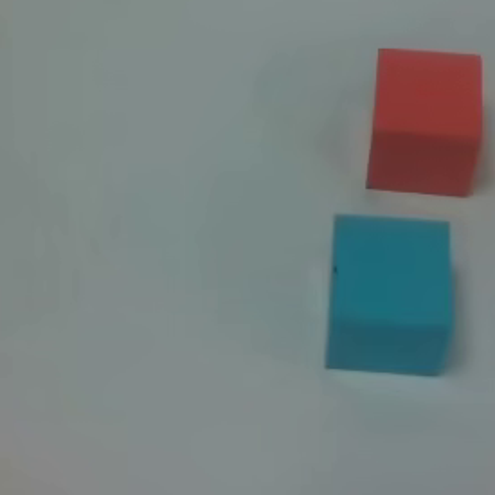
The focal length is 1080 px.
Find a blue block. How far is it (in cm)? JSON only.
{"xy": [387, 294], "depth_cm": 34.9}
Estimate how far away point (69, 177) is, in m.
0.423
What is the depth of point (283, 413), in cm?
35.8
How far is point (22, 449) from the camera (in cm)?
35.2
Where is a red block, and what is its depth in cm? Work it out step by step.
Position in the image: (423, 123)
Opposite edges: (422, 193), (434, 50)
Apparent size = sqrt((434 - 422)^2 + (193 - 50)^2) = 144 px
Real size: about 5.4 cm
Depth = focal length * real size / apparent size = 1080 * 5.4 / 144 = 40.5 cm
